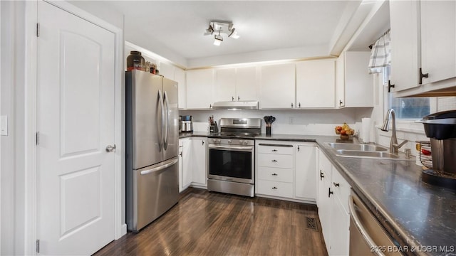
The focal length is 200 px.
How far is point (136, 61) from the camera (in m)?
2.170
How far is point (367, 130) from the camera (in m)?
2.406
